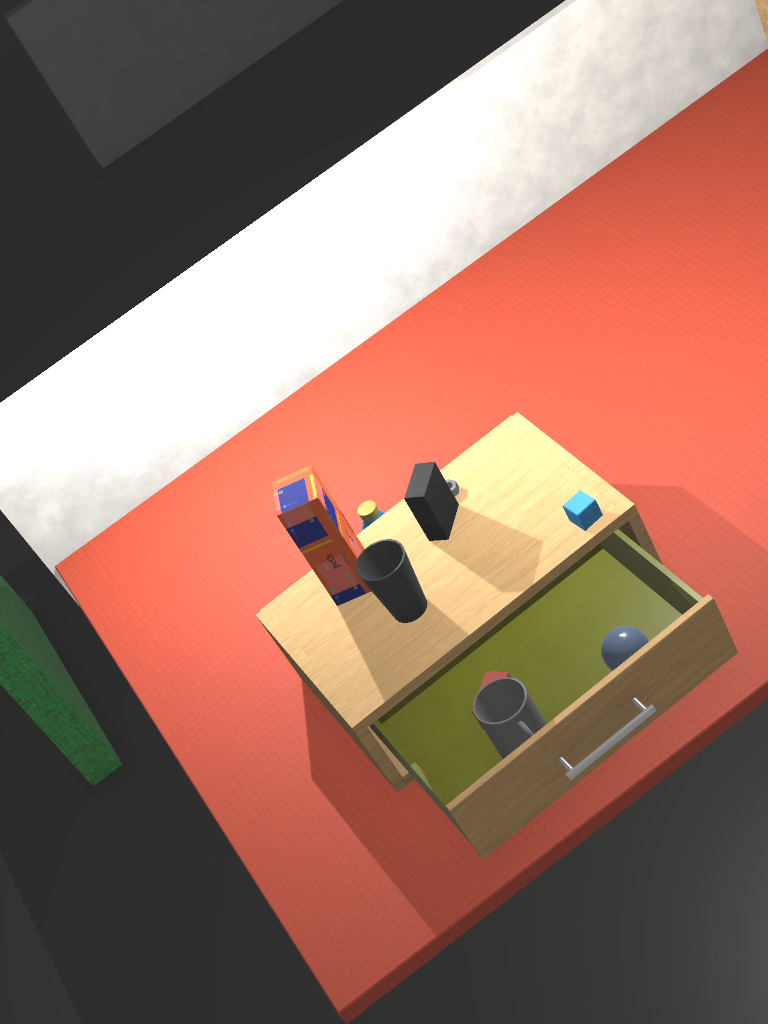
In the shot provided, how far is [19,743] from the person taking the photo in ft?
12.70

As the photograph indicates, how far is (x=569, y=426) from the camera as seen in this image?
2920mm

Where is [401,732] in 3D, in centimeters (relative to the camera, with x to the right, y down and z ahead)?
(2.5, 31.2, 260.6)

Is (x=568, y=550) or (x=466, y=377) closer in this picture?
(x=568, y=550)

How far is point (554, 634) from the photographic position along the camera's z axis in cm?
261.3

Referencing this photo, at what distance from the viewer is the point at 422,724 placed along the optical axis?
2.60 meters

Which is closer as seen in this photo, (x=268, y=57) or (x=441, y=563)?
(x=441, y=563)

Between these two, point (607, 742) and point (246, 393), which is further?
point (246, 393)

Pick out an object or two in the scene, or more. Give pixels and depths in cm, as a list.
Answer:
- ball [621, 645]: 246.5 cm
- cube [582, 510]: 250.8 cm

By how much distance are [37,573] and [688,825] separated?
178.8 centimetres

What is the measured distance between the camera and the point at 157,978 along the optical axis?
3305mm

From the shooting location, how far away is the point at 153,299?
3.05 meters

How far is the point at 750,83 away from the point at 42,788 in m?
1.96

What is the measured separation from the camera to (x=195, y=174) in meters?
5.14

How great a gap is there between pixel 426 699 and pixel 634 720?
0.37 m

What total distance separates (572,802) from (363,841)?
0.30 meters

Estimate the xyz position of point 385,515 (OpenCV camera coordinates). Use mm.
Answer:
(2, 5, 2715)

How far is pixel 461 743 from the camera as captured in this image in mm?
2548
